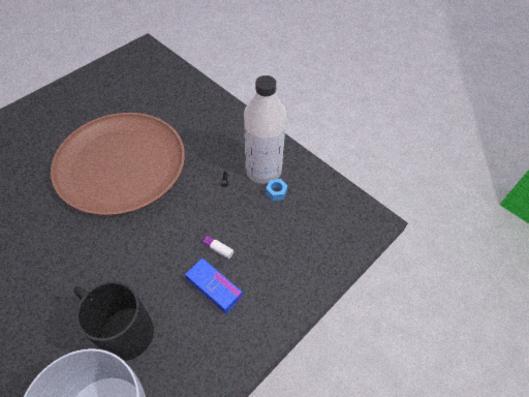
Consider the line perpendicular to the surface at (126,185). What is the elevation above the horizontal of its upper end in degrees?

approx. 90°

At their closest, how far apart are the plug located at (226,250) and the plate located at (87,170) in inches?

approx. 4.2 inches

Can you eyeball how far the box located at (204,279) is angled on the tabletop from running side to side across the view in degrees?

approx. 41°

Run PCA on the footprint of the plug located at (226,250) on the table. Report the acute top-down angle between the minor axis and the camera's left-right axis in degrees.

approx. 59°

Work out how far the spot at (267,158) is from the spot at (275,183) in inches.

approx. 2.3 inches

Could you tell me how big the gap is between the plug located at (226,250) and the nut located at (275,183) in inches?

approx. 4.6 inches

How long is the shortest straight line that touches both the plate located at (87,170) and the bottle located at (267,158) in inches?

approx. 4.2 inches

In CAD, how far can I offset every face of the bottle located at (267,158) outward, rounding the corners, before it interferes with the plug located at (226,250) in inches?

approx. 5.3 inches

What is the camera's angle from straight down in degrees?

approx. 34°

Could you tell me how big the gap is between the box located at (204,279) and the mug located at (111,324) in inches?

approx. 2.9 inches

